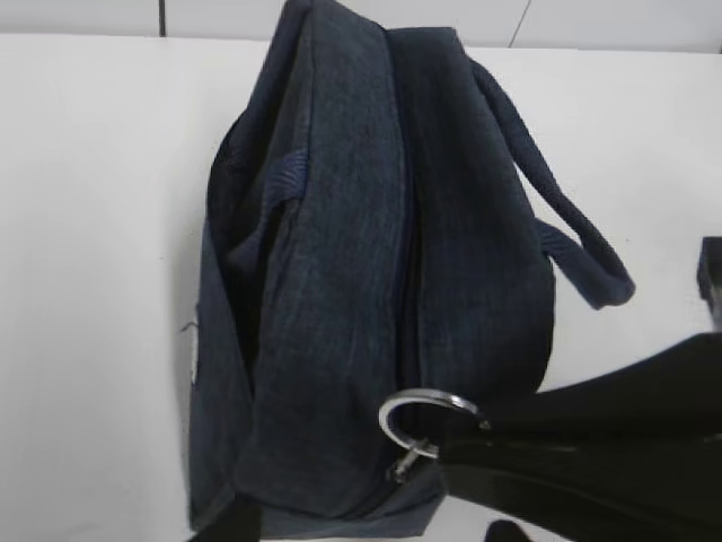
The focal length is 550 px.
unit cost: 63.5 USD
[request] What depth would a depth sensor at the camera report for point (421, 217)? (in meters)
[reply] The range from the camera to point (421, 217) is 0.201 meters.
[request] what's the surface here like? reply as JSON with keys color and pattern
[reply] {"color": "white", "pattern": "plain"}
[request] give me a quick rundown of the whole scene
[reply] A dark navy fabric bag with strap loops lies on a plain white surface. A metal ring is at its lower part, right by the tip of a black gripper finger coming in from the lower right.
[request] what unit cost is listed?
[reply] 63.5 USD
[request] How far away from the viewer does the navy lunch bag near (340, 227) sit? (in meters)
[reply] The navy lunch bag near (340, 227) is at a depth of 0.177 meters.
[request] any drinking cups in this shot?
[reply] No, there isn't a cup in view.
